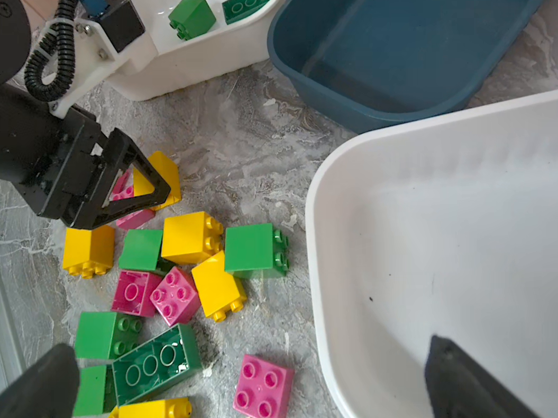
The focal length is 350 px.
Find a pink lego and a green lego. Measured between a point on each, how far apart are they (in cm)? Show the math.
Pink lego: pixel (262, 391), depth: about 23.1 cm
Green lego: pixel (255, 243), depth: about 26.2 cm
Offset across the image: about 8.4 cm
Depth offset = 26.2 - 23.1 = 3.1 cm
Distance = sqrt(offset across the image^2 + depth offset^2) = sqrt(8.4^2 + 3.1^2) = 9.0 cm
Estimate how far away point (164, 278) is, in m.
0.308
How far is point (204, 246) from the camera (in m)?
0.281
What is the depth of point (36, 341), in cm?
34.1
